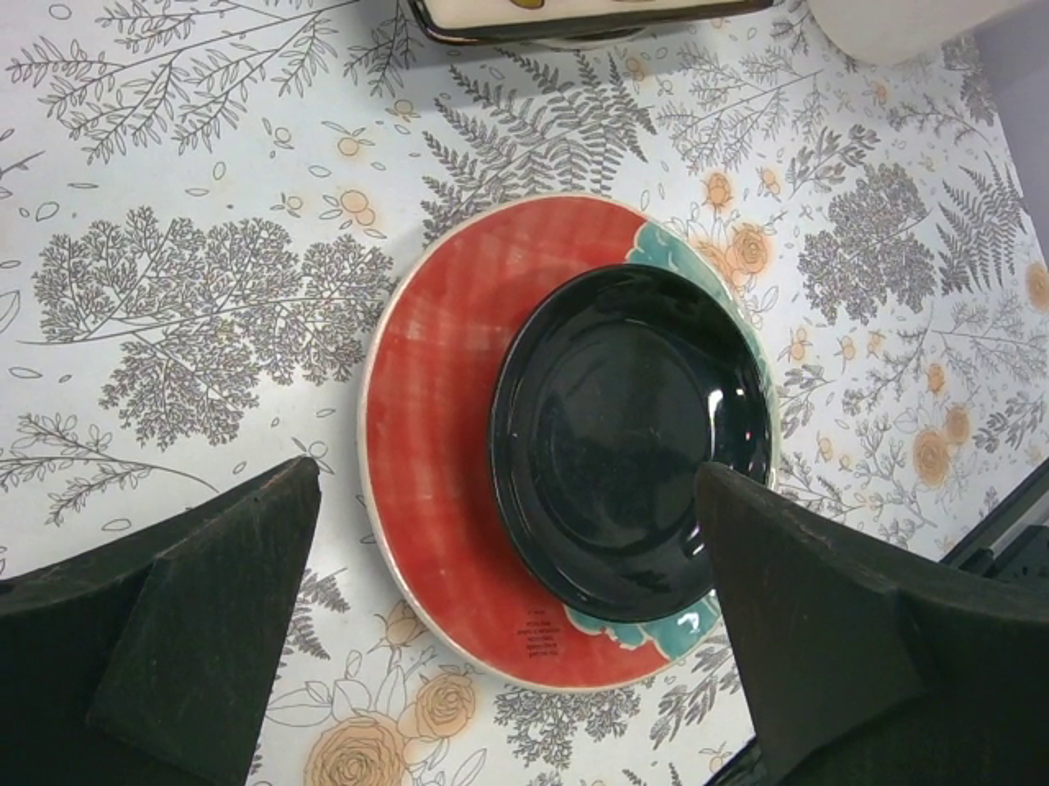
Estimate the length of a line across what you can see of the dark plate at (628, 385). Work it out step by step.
True size ≈ 14.4 cm
Opposite edges: (549, 588), (700, 290)
Size in the image = √((700 - 549)² + (588 - 290)²) = 334 px
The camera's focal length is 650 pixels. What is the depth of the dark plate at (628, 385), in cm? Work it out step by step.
Distance from the camera = focal length × true size / size in the image = 650 × 14.4 / 334 = 28.0 cm
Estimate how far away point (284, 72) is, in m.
0.26
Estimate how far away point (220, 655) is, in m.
0.10
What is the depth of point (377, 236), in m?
0.27
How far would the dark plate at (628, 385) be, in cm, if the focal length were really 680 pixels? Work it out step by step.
Distance from the camera = focal length × true size / size in the image = 680 × 14.4 / 334 = 29.3 cm
